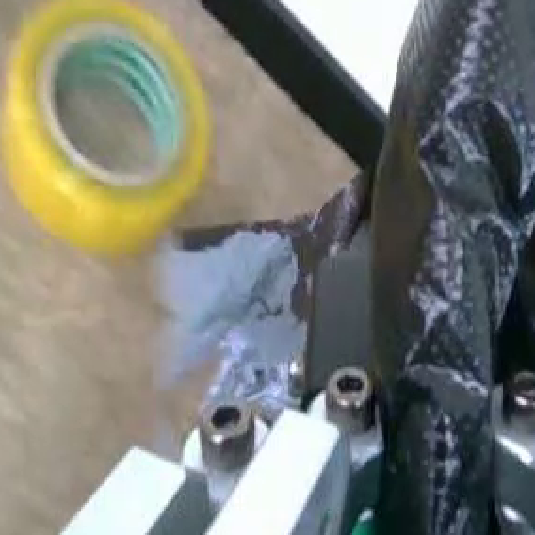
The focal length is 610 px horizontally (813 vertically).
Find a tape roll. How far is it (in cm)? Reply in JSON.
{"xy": [81, 40], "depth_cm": 37.6}
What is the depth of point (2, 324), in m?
0.338
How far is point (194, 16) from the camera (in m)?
0.473
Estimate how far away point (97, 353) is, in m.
0.366
